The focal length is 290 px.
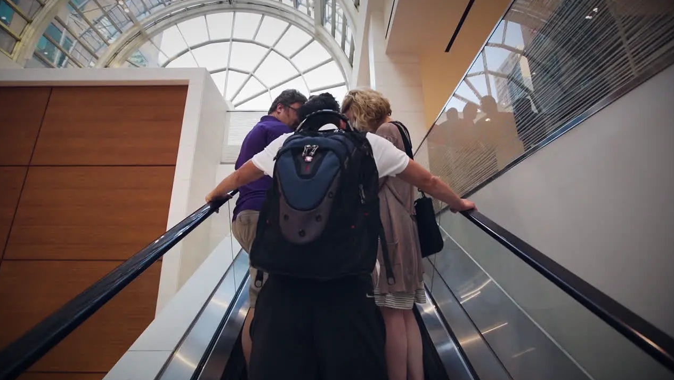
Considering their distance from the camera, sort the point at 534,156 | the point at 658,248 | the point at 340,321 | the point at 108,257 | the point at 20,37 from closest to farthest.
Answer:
the point at 340,321 < the point at 658,248 < the point at 534,156 < the point at 108,257 < the point at 20,37

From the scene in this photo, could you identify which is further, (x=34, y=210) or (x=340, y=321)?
(x=34, y=210)

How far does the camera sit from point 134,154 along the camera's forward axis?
4.98 m

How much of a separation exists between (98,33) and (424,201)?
1706 cm

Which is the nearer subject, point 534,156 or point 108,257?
point 534,156

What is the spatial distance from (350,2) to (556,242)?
856 cm

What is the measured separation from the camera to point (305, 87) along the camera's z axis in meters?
13.3

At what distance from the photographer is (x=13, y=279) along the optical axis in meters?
4.30

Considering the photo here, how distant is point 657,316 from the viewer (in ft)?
3.82

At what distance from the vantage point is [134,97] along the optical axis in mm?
5309

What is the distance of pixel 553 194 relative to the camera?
174 cm

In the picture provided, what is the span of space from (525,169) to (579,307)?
1.07m

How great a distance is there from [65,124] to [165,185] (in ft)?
7.36

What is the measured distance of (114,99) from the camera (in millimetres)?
5288

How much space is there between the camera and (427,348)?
6.94 ft

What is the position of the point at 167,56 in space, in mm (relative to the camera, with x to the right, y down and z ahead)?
(-8434, -6592, 14317)

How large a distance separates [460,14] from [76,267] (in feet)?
24.8

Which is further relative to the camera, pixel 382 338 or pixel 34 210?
pixel 34 210

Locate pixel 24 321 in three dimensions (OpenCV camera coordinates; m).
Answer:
(-2.03, 0.85, 1.87)

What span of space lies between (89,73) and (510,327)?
7229 millimetres

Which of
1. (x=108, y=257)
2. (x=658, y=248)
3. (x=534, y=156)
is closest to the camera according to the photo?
(x=658, y=248)

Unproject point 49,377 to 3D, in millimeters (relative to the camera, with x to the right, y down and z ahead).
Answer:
(-955, 622, 955)

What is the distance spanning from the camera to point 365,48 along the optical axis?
7.47 m
